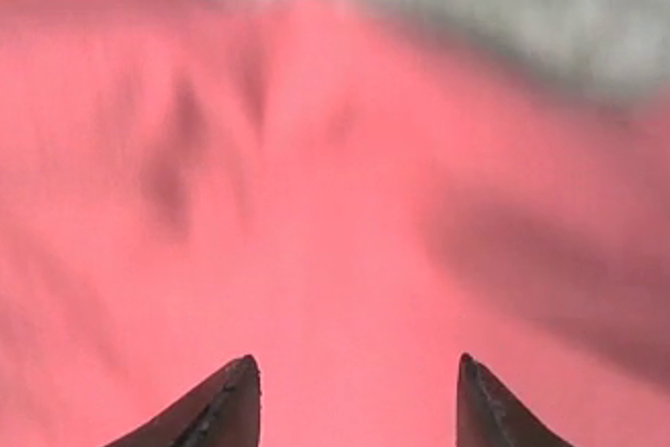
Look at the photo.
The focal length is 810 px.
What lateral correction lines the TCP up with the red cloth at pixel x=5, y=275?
Looks like 4.1 inches left.
